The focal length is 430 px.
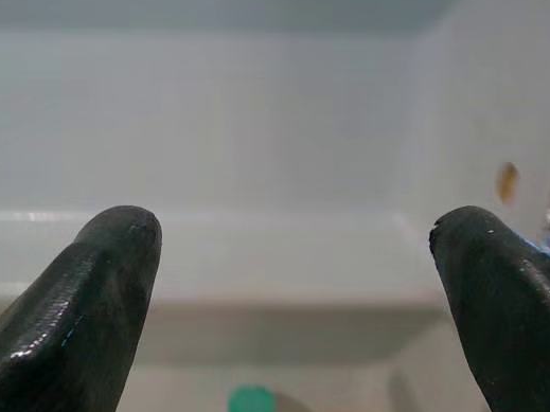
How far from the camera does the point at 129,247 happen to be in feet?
0.264

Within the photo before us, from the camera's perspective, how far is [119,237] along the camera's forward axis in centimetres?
7.9

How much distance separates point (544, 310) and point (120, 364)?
0.071 m

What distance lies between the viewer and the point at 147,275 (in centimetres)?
8.9

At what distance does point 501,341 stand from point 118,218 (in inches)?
3.00

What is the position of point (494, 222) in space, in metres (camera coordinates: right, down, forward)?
(0.044, 0.003, 0.086)

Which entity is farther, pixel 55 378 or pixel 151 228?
pixel 151 228

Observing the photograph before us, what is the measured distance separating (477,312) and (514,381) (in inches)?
0.53

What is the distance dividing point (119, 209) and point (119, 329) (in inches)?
1.26

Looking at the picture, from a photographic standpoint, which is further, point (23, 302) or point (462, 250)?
point (462, 250)

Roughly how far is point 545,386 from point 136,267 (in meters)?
0.071

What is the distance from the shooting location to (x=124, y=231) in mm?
82

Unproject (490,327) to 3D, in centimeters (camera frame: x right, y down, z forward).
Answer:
(3.9, 2.2, 7.7)

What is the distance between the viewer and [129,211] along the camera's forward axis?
0.307ft

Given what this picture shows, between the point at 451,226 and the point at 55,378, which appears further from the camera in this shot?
the point at 451,226

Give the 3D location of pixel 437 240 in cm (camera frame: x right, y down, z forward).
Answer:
(3.8, 0.8, 10.1)

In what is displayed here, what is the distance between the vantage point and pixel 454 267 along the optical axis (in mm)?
92

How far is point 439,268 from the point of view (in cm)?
10.2

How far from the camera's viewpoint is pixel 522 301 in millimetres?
69

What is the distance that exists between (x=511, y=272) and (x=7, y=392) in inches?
3.05

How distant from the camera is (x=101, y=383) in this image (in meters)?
0.068
